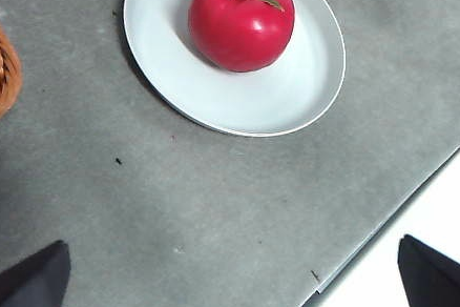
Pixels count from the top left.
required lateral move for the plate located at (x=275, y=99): Right
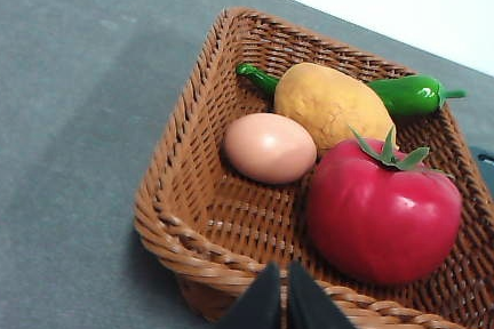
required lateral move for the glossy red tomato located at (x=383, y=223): Right
